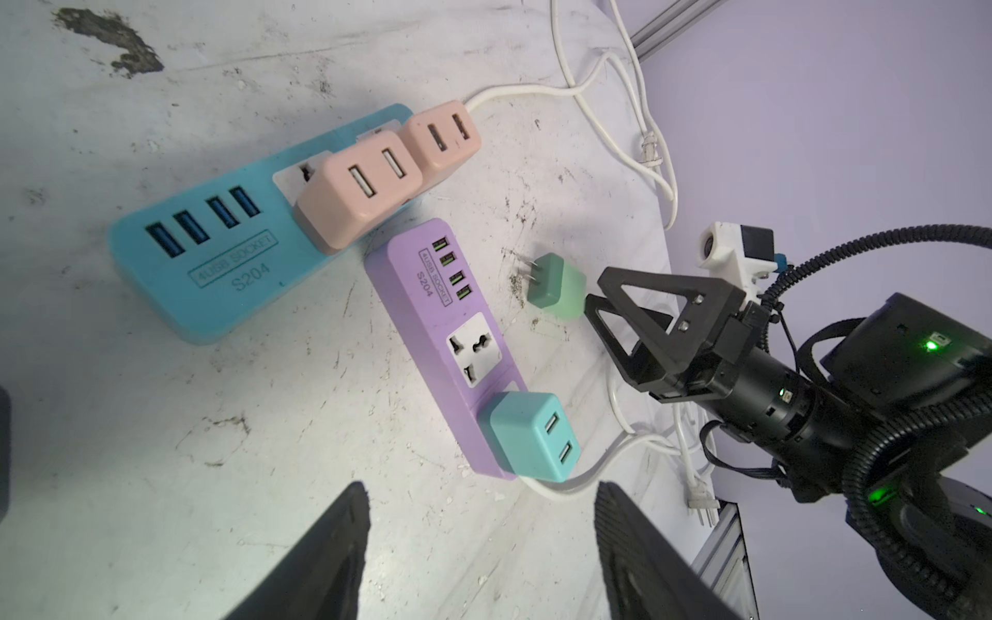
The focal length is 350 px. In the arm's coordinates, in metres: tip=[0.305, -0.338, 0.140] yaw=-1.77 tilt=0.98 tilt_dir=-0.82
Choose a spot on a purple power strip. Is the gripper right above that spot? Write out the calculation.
Purple power strip: pixel (429, 323)
Spot straight below the gripper: (332, 461)
Error right in the image ≈ 0.035 m
Error up in the image ≈ 0.069 m
Image right, in the arm's axes = (cos(yaw), sin(yaw)) = (cos(-1.77), sin(-1.77)) = (-0.198, -0.980)
Image up, in the arm's axes = (-sin(yaw), cos(yaw)) = (0.980, -0.198)
Move = error right · image right + error up · image up = 0.035 · (-0.198, -0.980) + 0.069 · (0.980, -0.198) = (0.061, -0.048) m
Target = tip + move = (0.305, -0.338) + (0.061, -0.048) = (0.366, -0.386) m
Distance to move = √(0.061² + (-0.048)²) = 0.078 m
Lined up (within 0.02 m)? 0.078 ≥ 0.02, so no
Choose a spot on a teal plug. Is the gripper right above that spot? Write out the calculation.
Teal plug: pixel (532, 434)
Spot straight below the gripper: (332, 461)
Error right in the image ≈ 0.074 m
Error up in the image ≈ 0.013 m
Image right, in the arm's axes = (cos(yaw), sin(yaw)) = (cos(-1.77), sin(-1.77)) = (-0.198, -0.980)
Image up, in the arm's axes = (-sin(yaw), cos(yaw)) = (0.980, -0.198)
Move = error right · image right + error up · image up = 0.074 · (-0.198, -0.980) + 0.013 · (0.980, -0.198) = (-0.002, -0.075) m
Target = tip + move = (0.305, -0.338) + (-0.002, -0.075) = (0.303, -0.413) m
Distance to move = √((-0.002)² + (-0.075)²) = 0.075 m
Lined up (within 0.02 m)? 0.075 ≥ 0.02, so no
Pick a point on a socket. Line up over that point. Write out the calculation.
Socket: pixel (475, 349)
Spot straight below the gripper: (332, 461)
Error right in the image ≈ 0.072 m
Error up in the image ≈ 0.059 m
Image right, in the arm's axes = (cos(yaw), sin(yaw)) = (cos(-1.77), sin(-1.77)) = (-0.198, -0.980)
Image up, in the arm's axes = (-sin(yaw), cos(yaw)) = (0.980, -0.198)
Move = error right · image right + error up · image up = 0.072 · (-0.198, -0.980) + 0.059 · (0.980, -0.198) = (0.044, -0.082) m
Target = tip + move = (0.305, -0.338) + (0.044, -0.082) = (0.349, -0.420) m
Distance to move = √(0.044² + (-0.082)²) = 0.093 m
Lined up before the move (within 0.02 m)? 0.093 ≥ 0.02, so no
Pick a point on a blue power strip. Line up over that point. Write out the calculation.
Blue power strip: pixel (215, 269)
Spot straight below the gripper: (332, 461)
Error right in the image ≈ -0.064 m
Error up in the image ≈ 0.075 m
Image right, in the arm's axes = (cos(yaw), sin(yaw)) = (cos(-1.77), sin(-1.77)) = (-0.198, -0.980)
Image up, in the arm's axes = (-sin(yaw), cos(yaw)) = (0.980, -0.198)
Move = error right · image right + error up · image up = -0.064 · (-0.198, -0.980) + 0.075 · (0.980, -0.198) = (0.086, 0.048) m
Target = tip + move = (0.305, -0.338) + (0.086, 0.048) = (0.391, -0.290) m
Distance to move = √(0.086² + 0.048²) = 0.098 m
Lined up before the move (within 0.02 m)? 0.098 ≥ 0.02, so no
